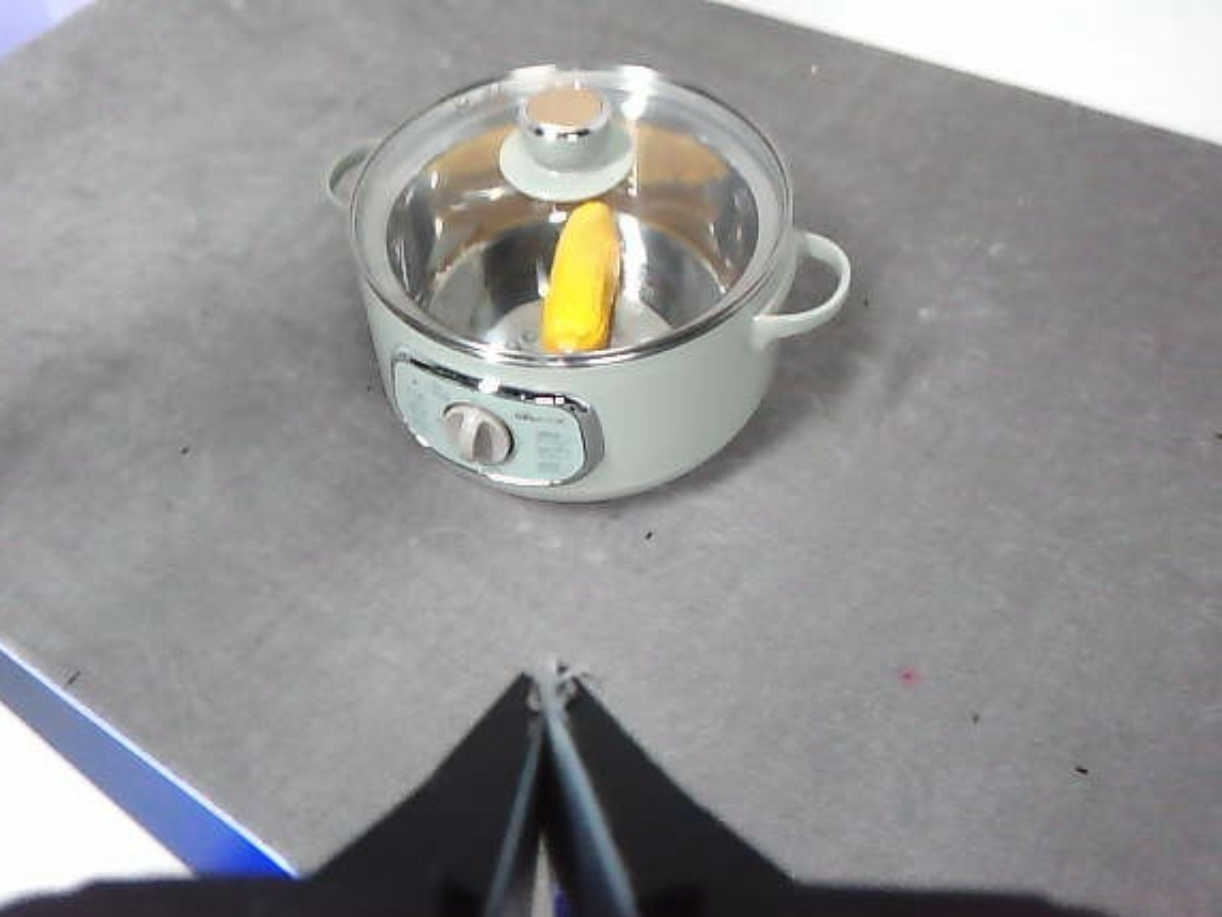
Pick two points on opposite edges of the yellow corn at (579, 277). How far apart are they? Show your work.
Physical span ≈ 4.1 cm
Opposite edges: (551, 273), (619, 283)
Span in the image = sqrt((619 - 551)^2 + (283 - 273)^2) = 69 px
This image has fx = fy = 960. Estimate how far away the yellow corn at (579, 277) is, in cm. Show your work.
Depth = focal length * physical span / span in the image = 960 * 4.1 / 69 = 57.0 cm
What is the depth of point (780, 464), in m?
0.588
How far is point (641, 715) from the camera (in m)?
0.505
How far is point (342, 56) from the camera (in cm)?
85.4
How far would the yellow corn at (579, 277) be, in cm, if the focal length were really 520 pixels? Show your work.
Depth = focal length * physical span / span in the image = 520 * 4.1 / 69 = 30.9 cm
